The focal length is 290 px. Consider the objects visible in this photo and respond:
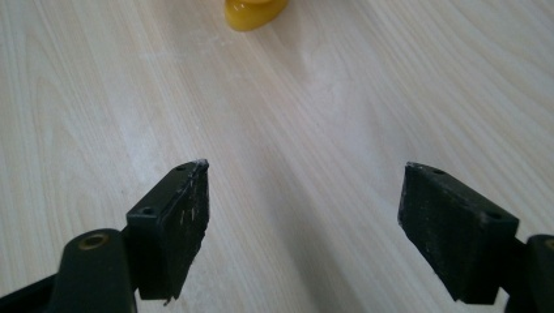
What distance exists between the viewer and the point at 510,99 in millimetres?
186

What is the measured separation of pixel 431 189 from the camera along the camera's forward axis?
0.08m

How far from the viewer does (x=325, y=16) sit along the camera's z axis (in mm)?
204

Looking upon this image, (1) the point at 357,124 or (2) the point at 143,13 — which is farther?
(2) the point at 143,13

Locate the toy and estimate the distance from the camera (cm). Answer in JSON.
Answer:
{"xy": [254, 14], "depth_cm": 19.3}

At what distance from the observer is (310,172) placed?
0.17m

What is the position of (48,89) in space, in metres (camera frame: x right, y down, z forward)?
(-0.157, -0.046, 0.194)

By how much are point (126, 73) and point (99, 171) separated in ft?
0.23

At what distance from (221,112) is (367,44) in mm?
112

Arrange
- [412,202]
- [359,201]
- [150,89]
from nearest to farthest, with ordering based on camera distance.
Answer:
[412,202], [359,201], [150,89]

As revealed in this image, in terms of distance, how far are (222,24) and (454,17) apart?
0.545ft

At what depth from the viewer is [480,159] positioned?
0.18 metres

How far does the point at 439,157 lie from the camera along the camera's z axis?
177mm

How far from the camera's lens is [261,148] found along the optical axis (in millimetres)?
180

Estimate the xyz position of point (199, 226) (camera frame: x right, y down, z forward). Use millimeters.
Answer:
(-25, 22, 90)

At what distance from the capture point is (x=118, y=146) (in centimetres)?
18.2

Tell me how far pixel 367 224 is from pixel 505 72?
0.14m
